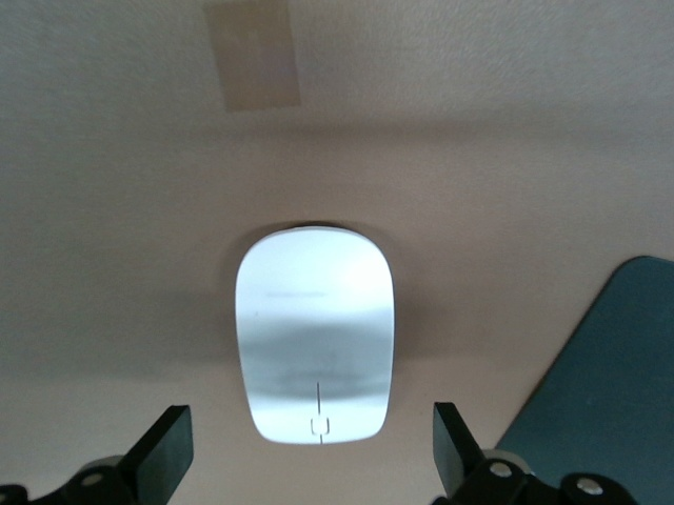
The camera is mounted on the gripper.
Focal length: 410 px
<question>the mouse how wide
(Unit: mm)</question>
<answer>For the mouse, the width is 61 millimetres.</answer>
<question>For this image, determine the depth of the mouse. (Unit: mm)</question>
<answer>From the viewpoint of this photo, the mouse is 159 millimetres away.</answer>
